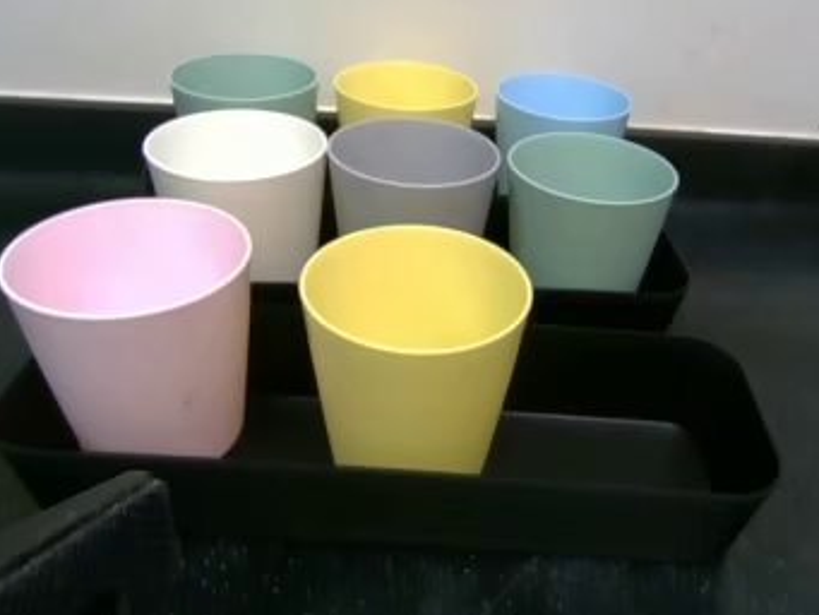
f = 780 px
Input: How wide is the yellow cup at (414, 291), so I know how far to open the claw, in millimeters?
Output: 67 millimeters
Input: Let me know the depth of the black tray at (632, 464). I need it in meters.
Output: 0.330 meters
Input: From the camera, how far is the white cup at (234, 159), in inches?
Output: 14.9 inches
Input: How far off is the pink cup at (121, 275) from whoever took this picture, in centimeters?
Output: 29.9 centimeters
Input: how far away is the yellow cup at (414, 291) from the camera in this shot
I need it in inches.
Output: 12.1 inches
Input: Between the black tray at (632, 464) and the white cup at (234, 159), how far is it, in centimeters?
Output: 23.6 centimeters
